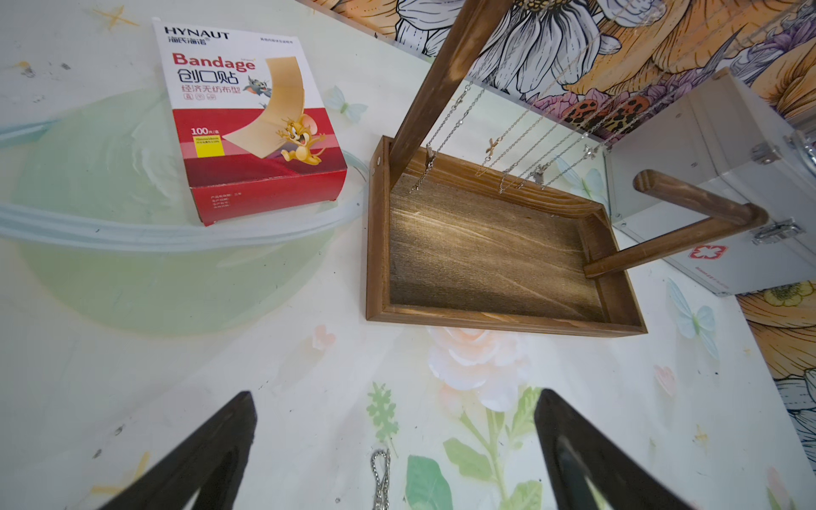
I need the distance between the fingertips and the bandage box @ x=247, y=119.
I'd put it at 20.2 centimeters.

